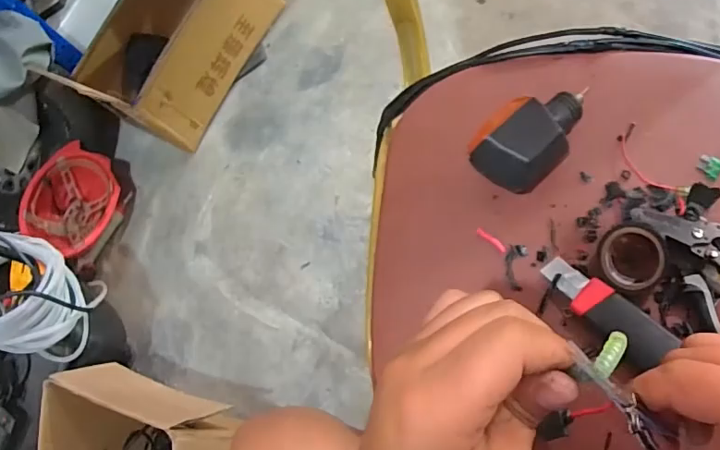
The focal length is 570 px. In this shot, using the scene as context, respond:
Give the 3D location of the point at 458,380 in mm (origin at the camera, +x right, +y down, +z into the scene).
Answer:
(34, 55, 196)

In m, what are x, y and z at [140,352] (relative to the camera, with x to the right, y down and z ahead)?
(-0.471, 0.238, 1.096)

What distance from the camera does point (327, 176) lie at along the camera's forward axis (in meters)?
1.031

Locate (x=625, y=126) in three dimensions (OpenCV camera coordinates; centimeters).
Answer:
(20.2, -8.0, 40.3)

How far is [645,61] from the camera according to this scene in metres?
0.422

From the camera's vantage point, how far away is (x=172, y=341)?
42.31 inches

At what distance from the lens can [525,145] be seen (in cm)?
38.1

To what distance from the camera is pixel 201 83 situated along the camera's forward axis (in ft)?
3.629

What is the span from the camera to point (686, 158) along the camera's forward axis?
0.381 metres

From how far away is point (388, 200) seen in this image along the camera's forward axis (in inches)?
18.48

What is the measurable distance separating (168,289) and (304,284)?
31.3 centimetres

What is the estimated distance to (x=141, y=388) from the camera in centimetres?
79.1

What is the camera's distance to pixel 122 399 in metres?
0.738
